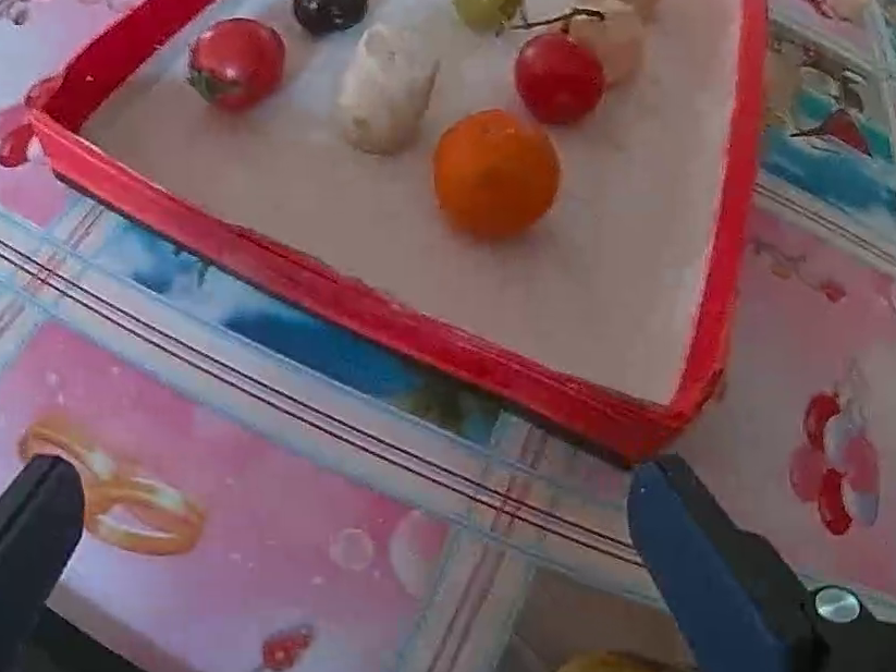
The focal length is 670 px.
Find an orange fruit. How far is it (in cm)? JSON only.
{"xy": [499, 169], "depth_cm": 17.0}
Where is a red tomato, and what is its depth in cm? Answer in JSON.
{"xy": [238, 56], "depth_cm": 19.7}
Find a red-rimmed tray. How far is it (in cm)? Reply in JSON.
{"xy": [118, 89], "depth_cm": 21.1}
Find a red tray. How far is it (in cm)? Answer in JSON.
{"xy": [625, 424], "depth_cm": 13.8}
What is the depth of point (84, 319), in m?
0.17
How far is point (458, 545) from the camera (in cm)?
14.5
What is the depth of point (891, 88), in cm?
26.4
